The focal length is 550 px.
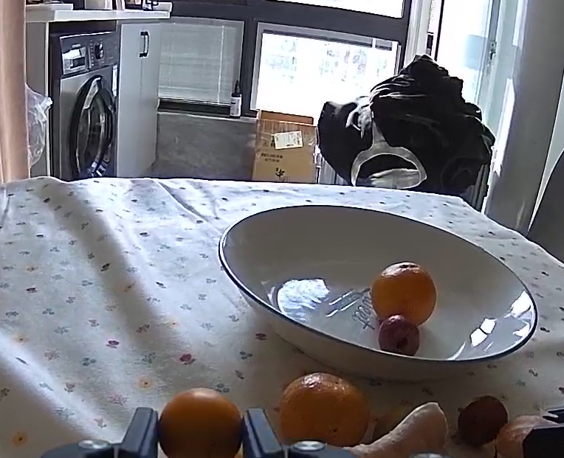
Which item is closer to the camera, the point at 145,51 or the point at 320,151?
the point at 320,151

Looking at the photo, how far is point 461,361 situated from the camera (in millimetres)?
251

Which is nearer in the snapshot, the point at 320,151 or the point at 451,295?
the point at 451,295

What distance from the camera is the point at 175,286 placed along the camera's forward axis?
0.36 m

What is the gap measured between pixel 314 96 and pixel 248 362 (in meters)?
2.74

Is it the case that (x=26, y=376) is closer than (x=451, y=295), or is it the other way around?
(x=26, y=376)

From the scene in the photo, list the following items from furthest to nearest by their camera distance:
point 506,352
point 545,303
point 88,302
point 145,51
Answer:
point 145,51 > point 545,303 > point 88,302 > point 506,352

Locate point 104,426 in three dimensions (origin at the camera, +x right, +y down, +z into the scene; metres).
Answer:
(-0.079, 0.089, 0.226)

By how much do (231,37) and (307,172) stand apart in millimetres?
877

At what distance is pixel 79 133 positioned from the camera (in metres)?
1.76

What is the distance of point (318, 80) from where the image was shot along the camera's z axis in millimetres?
2884

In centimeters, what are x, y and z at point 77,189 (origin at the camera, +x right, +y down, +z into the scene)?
(-18.3, -3.8, 47.4)

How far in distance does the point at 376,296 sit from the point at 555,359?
140 millimetres

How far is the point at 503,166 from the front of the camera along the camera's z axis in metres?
1.37

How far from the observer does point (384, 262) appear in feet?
1.36

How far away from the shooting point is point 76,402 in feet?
0.78

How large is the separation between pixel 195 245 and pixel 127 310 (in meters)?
0.11

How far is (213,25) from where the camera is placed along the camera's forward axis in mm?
2775

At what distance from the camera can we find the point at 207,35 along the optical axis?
9.180ft

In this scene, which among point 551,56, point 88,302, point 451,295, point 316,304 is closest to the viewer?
point 88,302

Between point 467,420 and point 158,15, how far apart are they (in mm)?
2596

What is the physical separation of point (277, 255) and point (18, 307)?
177mm

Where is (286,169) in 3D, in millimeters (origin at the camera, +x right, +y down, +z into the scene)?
(22, -280, 2569)
